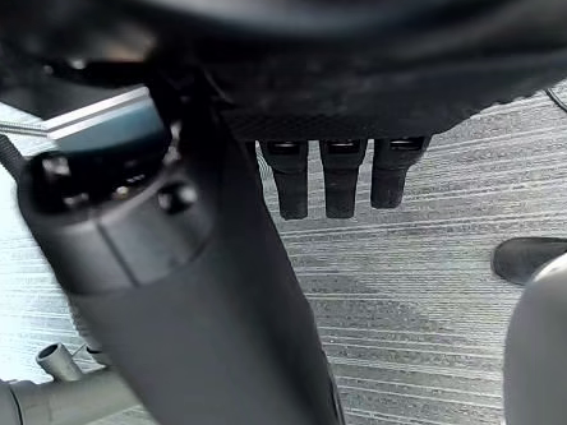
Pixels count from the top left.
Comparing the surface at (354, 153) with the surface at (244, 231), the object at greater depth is the surface at (354, 153).
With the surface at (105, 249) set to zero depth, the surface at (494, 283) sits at 0.51 m.
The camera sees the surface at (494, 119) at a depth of 0.58 m.
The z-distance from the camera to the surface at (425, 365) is 0.60 m.
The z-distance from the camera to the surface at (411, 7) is 0.05 m.
